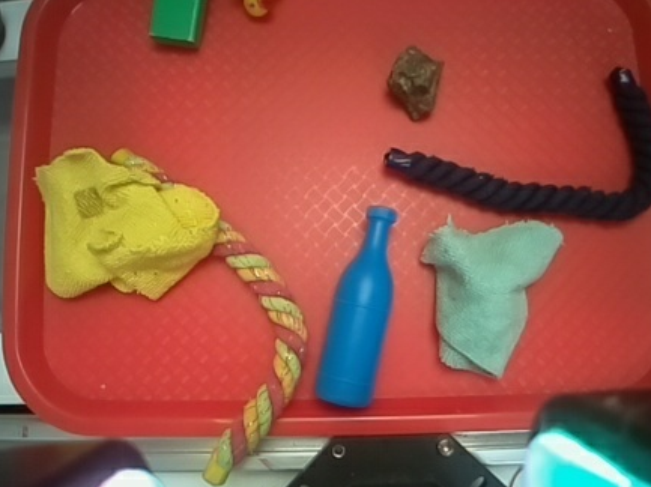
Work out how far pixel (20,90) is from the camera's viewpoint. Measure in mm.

319 millimetres.

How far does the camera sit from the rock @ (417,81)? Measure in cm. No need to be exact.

31 centimetres.

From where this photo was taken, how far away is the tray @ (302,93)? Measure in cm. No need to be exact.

33 centimetres.

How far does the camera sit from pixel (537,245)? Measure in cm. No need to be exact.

28 centimetres.

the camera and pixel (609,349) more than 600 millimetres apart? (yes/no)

No.

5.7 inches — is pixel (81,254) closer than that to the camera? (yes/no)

No.

